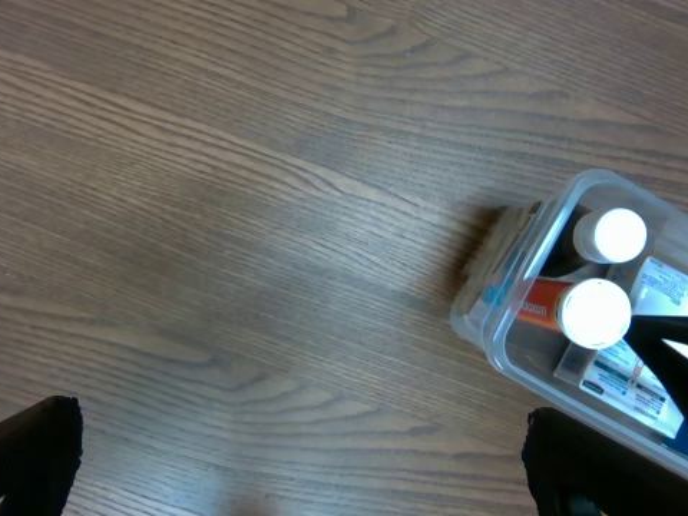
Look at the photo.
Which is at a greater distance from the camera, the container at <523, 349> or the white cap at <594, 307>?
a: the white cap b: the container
b: the container
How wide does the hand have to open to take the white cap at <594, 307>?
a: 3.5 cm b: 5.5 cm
a: 3.5 cm
